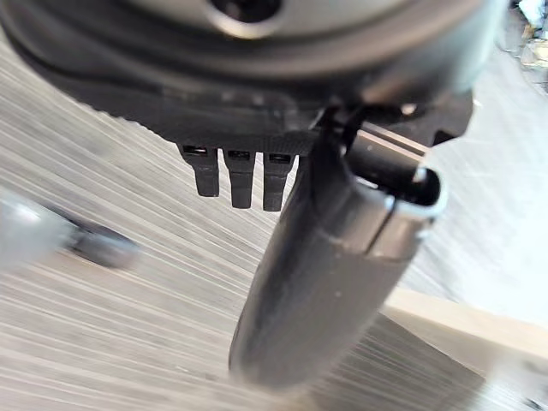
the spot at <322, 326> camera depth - 6.3 centimeters
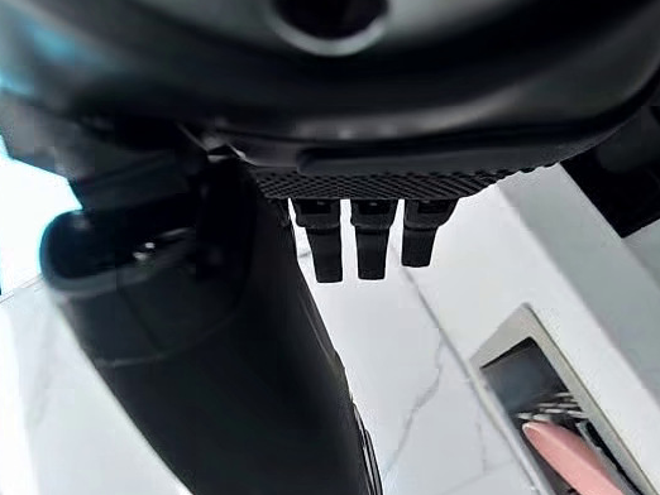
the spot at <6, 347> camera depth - 75.5 centimeters
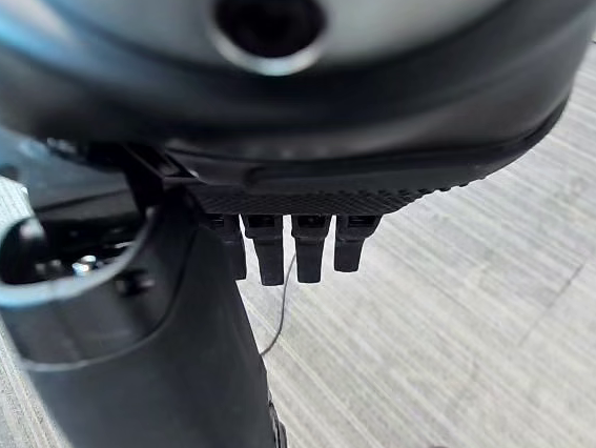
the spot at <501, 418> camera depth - 51.4 centimeters
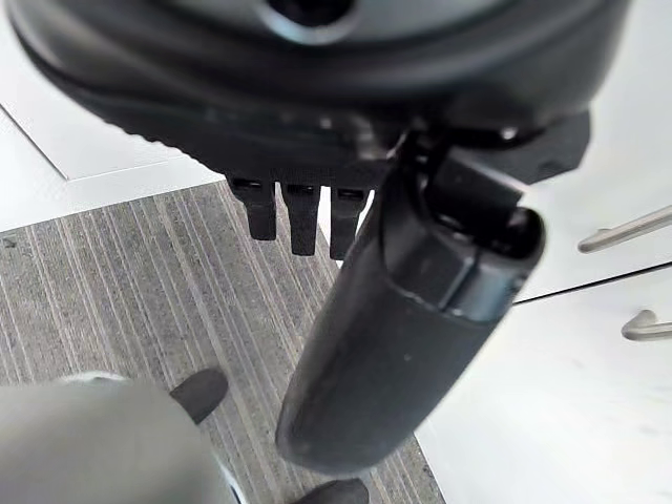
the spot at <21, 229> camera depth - 55.5 centimeters
